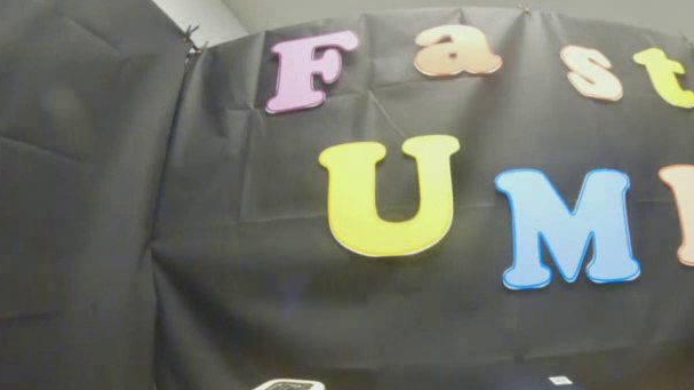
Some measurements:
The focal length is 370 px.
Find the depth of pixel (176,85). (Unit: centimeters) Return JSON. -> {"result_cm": 123.7}
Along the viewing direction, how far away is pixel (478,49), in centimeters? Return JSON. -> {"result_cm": 103.8}
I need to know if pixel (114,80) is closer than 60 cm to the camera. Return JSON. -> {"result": false}
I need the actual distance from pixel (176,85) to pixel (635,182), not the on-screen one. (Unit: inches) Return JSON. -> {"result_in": 60.7}
